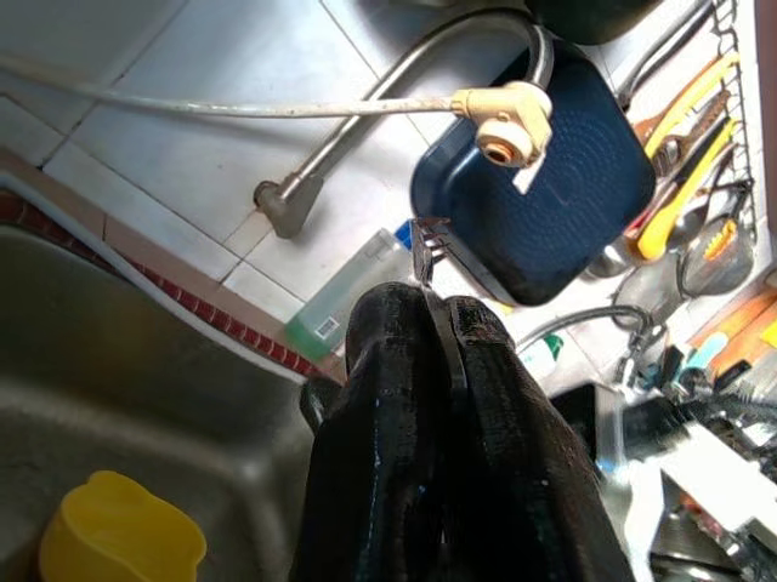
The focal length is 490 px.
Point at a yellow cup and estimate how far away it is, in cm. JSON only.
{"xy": [120, 534], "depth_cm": 33.4}
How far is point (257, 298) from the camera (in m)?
0.569
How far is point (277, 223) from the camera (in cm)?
45.9
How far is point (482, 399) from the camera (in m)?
0.063
